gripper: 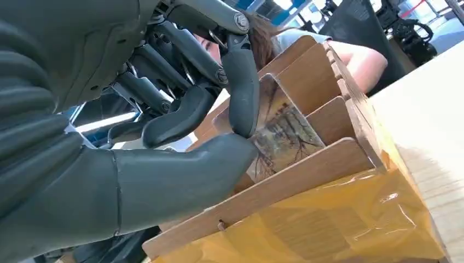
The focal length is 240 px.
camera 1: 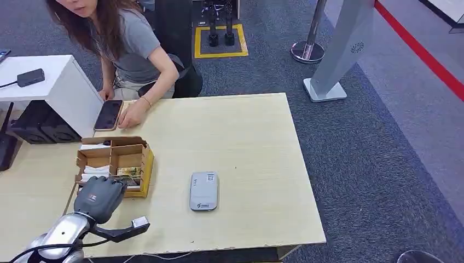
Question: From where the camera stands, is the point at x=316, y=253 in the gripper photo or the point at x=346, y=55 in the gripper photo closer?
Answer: the point at x=316, y=253 in the gripper photo

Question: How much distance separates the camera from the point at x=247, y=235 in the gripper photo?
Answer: approximately 14.7 cm

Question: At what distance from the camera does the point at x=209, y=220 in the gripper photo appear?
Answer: approximately 15.8 cm

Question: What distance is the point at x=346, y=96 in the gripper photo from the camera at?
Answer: approximately 12.4 cm

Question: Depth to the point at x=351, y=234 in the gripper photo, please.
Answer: approximately 11.5 cm

